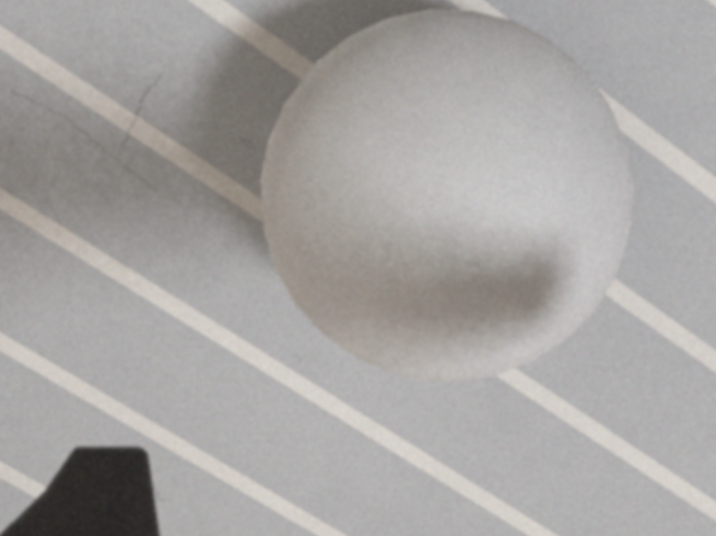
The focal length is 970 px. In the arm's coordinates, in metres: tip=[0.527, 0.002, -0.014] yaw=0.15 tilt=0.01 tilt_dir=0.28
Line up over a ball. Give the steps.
Ball: pixel (446, 195)
Spot straight below the gripper: (479, 300)
Error right in the picture ≈ -0.005 m
Error up in the picture ≈ 0.016 m
Picture right, in the arm's axes = (cos(yaw), sin(yaw)) = (cos(0.15), sin(0.15)) = (0.989, 0.149)
Picture up, in the arm's axes = (-sin(yaw), cos(yaw)) = (-0.149, 0.989)
Move = error right × picture right + error up × picture up = -0.005 × (0.989, 0.149) + 0.016 × (-0.149, 0.989) = (-0.007, 0.015) m
Goal = tip + move = (0.527, 0.002) + (-0.007, 0.015) = (0.520, 0.017) m
Distance to move = √((-0.007)² + 0.015²) = 0.017 m
Already lined up (within 0.02 m)? 0.017 < 0.02, so yes
